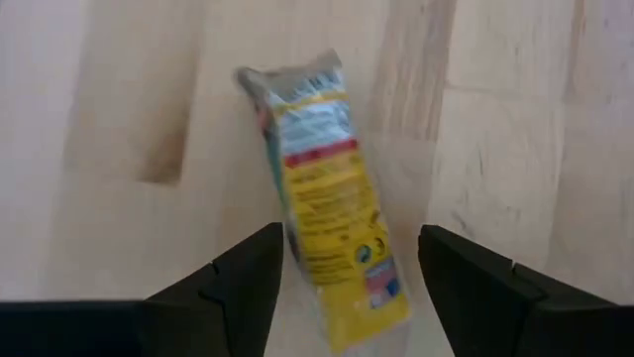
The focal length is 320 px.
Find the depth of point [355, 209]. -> About 9.5 cm.
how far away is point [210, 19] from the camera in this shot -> I'd say 12.2 cm.
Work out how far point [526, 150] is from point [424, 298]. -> Straight line: 6.7 cm.
